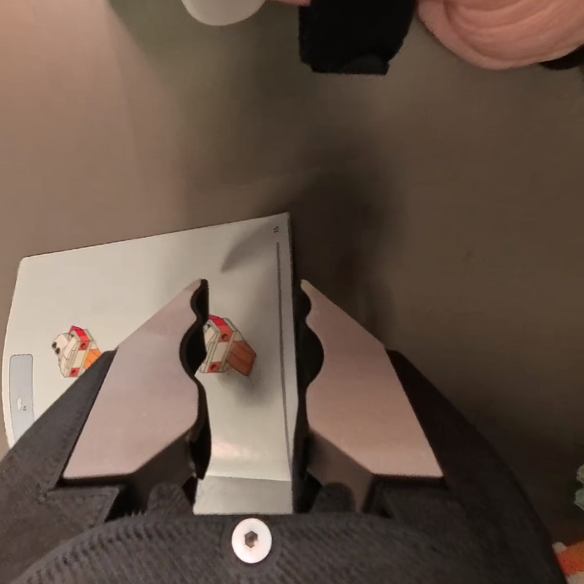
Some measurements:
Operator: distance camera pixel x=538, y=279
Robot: I'd estimate 14.0 centimeters.
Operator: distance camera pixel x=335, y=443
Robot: I'd estimate 6.8 centimeters.
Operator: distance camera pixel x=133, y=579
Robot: I'd estimate 4.1 centimeters.
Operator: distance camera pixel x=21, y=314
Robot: I'd estimate 17.6 centimeters.
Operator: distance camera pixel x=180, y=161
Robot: I'd estimate 17.8 centimeters.
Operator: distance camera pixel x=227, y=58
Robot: I'd estimate 17.9 centimeters.
